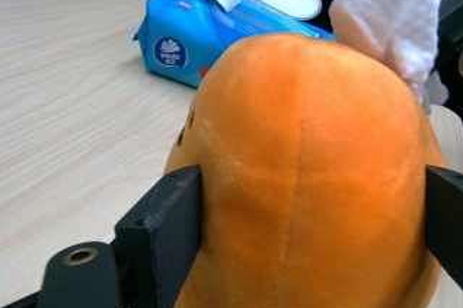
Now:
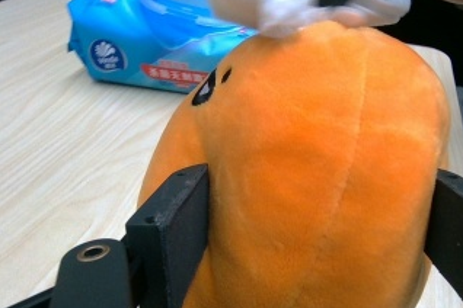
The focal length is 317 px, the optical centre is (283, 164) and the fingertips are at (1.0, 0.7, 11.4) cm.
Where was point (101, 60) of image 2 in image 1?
[163, 54]
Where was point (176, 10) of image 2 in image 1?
[242, 27]
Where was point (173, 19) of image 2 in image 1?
[239, 34]
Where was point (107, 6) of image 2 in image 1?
[182, 10]
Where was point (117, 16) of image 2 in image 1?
[190, 20]
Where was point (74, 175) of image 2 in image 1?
[128, 153]
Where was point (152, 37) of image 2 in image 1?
[218, 45]
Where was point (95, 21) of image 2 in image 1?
[168, 20]
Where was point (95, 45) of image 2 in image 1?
[162, 41]
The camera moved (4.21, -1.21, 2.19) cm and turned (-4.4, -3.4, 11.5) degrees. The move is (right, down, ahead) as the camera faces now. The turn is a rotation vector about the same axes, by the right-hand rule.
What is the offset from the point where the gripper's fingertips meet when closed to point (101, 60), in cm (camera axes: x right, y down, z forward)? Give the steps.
Match in image 1: (163, 54)
Lens distortion: small
Corrected for the turn = (163, 54) rotated by (4.4, 3.4, -11.5) degrees = (159, 54)
Shift in x = 159 - 101 = 58 px
Pixels from centre = 159 - 283 = -124 px
Depth = (focal length · move right - pixels from centre · move ahead) / shift = (317 · 4.21 - (-124) · 2.19) / 58 = (1334.57 - (-271.56)) / 58 = 1606.13 / 58 = 27.7 cm
Right of the camera ≈ -16.2 cm
Down from the camera ≈ -9.2 cm
Offset = (right, down, depth) - fingertips = (-16.2, -9.2, 27.7) - (1.0, 0.7, 11.4) = (-17.2, -9.9, 16.3) cm
Between the fingers? no
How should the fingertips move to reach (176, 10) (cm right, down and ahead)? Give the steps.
Match in image 1: (242, 27)
Lens distortion: small
Corrected for the turn = (242, 27) rotated by (4.4, 3.4, -11.5) degrees = (230, 8)
Shift in x = 230 - 176 = 54 px
Pixels from centre = 230 - 283 = -53 px
Depth = (focal length · move right - pixels from centre · move ahead) / shift = (317 · 4.21 - (-53) · 2.19) / 54 = (1334.57 - (-116.07)) / 54 = 1450.64 / 54 = 26.9 cm
Right of the camera = (x - centre x) · depth / focal length = (176 - 283) · 26.9 / 317 = -9.1 cm
Down from the camera = (y - centre y) · depth / focal length = (10 - 164) · 26.9 / 317 = -13.1 cm
Offset = (right, down, depth) - fingertips = (-9.1, -13.1, 26.9) - (1.0, 0.7, 11.4) = (-10.1, -13.8, 15.5) cm
Between the fingers? no
